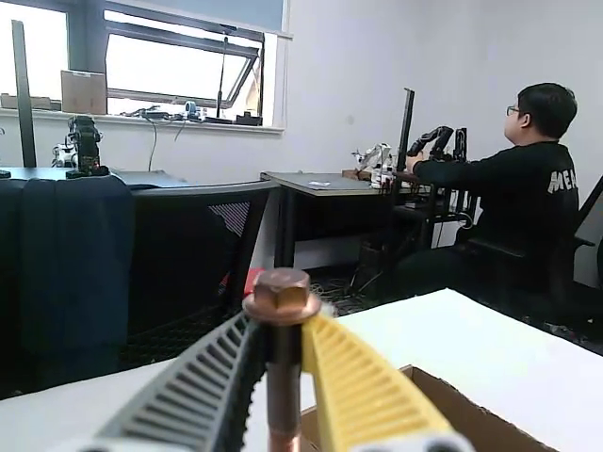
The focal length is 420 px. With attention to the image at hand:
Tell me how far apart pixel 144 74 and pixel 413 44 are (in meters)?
1.950

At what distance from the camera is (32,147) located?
138.0 cm

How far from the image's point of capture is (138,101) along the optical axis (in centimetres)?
231.7

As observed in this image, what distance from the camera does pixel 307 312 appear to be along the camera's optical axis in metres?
0.110

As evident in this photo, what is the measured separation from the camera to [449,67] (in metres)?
3.120

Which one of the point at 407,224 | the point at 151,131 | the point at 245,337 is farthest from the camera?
the point at 407,224

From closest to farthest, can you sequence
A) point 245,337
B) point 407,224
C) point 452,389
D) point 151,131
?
point 245,337, point 452,389, point 151,131, point 407,224

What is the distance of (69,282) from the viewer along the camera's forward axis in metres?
0.476

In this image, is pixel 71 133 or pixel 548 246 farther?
pixel 548 246

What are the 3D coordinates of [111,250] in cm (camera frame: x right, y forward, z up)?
(-22.5, 50.0, -2.9)

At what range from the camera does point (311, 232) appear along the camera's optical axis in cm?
292.4

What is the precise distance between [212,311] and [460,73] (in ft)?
9.505

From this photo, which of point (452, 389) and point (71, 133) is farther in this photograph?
point (71, 133)

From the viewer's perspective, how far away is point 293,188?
2.464 m

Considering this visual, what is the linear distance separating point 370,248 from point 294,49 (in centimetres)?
148.3

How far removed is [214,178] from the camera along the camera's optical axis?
2.548m

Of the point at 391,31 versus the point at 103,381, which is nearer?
the point at 103,381

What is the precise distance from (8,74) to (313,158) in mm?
1726

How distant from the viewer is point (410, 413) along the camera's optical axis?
7.8cm

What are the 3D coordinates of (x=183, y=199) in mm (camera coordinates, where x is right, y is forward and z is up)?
(-165, 585, 38)

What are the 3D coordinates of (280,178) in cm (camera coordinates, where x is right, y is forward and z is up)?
(-14.1, 262.9, 29.9)

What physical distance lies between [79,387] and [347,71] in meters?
2.796

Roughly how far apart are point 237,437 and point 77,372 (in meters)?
0.485
